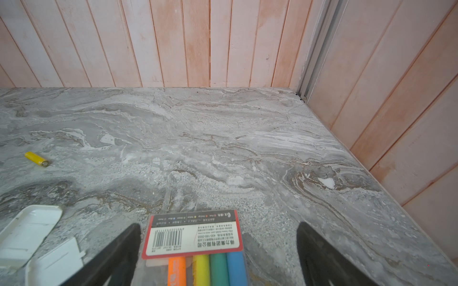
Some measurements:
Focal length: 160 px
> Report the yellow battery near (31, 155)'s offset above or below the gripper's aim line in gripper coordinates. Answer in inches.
Down: 1.5 inches.
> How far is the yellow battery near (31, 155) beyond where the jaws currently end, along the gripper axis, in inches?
5.7 inches.
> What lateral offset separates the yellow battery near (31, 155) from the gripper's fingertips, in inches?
Left: 10.9 inches.
